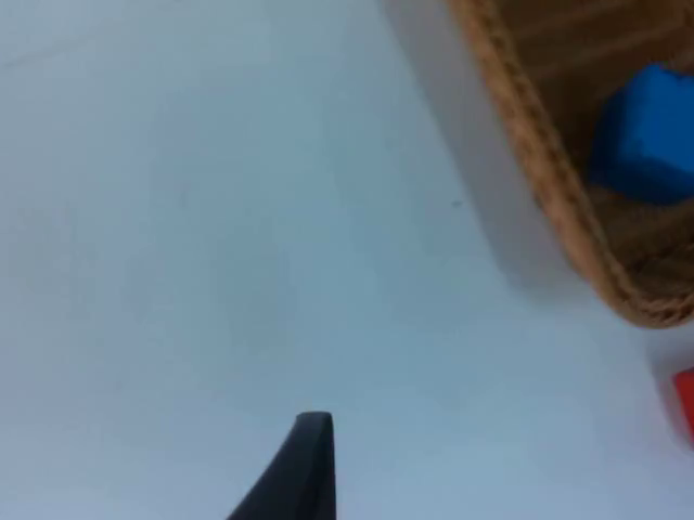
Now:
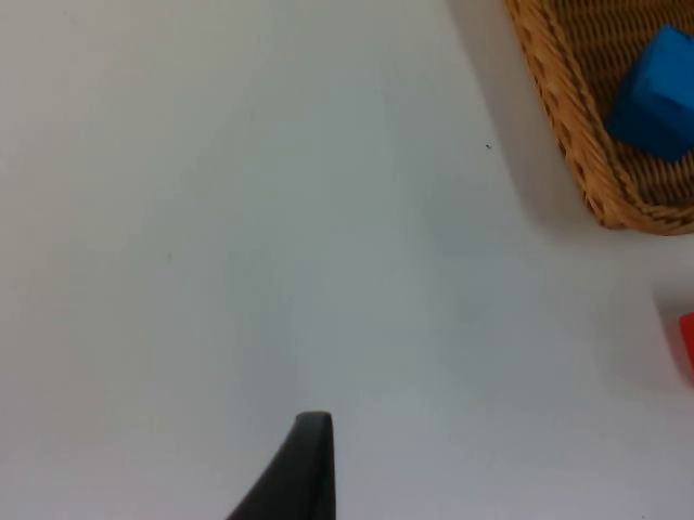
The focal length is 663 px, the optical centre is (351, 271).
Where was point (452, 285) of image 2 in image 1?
[435, 376]
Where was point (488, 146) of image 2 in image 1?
[457, 204]
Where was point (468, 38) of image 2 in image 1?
[425, 70]
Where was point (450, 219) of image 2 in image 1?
[425, 299]
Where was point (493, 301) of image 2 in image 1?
[480, 388]
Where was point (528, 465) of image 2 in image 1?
out of view
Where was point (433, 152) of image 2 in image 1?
[398, 221]
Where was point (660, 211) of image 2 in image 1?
[658, 306]
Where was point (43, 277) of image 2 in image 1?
out of view
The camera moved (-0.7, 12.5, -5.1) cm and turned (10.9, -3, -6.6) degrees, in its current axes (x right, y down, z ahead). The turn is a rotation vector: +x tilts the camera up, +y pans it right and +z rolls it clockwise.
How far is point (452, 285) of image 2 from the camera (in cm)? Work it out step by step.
In image 1: (435, 376)
Lens distortion: small
With the camera's turn undone = (435, 376) rotated by (-10.9, 3, 6.6) degrees = (455, 524)
Parallax in y = 524 - 285 = 239 px
Pixels from centre = 524 - 271 = 253 px
Depth = (focal length × move down - pixels from centre × move ahead) / parallax = (663 × 12.5 - 253 × (-5.1)) / 239 = (8287.5 - (-1290.3)) / 239 = 9577.8 / 239 = 40.1 cm
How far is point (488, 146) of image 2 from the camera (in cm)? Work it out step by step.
In image 1: (457, 204)
Lens distortion: small
With the camera's turn undone = (457, 204) rotated by (-10.9, 3, 6.6) degrees = (493, 345)
Parallax in y = 345 - 146 = 199 px
Pixels from centre = 345 - 271 = 74 px
Depth = (focal length × move down - pixels from centre × move ahead) / parallax = (663 × 12.5 - 74 × (-5.1)) / 199 = (8287.5 - (-377.4)) / 199 = 8664.9 / 199 = 43.5 cm
